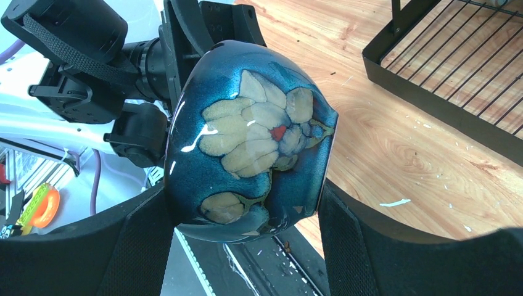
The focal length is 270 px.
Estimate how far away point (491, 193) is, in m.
0.277
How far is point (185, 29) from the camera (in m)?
0.162
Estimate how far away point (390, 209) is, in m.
0.316
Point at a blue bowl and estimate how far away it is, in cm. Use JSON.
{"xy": [251, 132], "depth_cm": 11.2}
